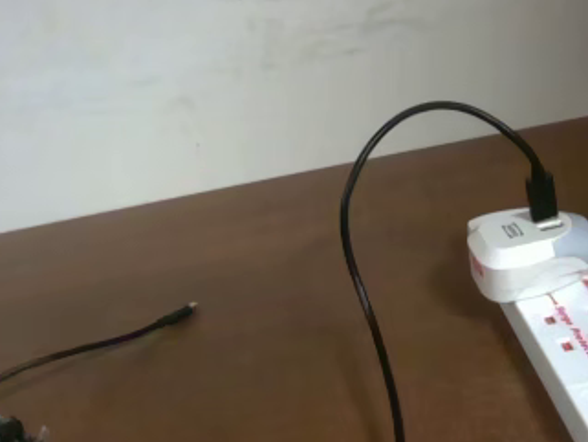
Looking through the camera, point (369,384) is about 34.1 cm away.
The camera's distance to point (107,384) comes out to 38.9 cm.
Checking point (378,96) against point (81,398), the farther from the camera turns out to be point (378,96).
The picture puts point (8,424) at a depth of 9.0 cm.
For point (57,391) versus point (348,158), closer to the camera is point (57,391).
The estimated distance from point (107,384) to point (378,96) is 37.0 cm.
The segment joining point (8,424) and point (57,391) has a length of 33.4 cm.
